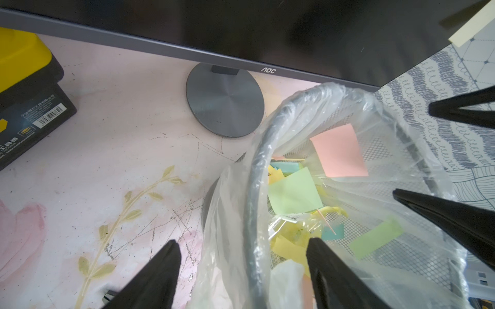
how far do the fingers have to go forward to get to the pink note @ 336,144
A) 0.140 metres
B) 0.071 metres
A
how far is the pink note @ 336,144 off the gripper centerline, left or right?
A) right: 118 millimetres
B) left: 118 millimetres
A
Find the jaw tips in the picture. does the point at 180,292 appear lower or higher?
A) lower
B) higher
A
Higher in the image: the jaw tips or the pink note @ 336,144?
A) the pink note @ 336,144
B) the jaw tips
A
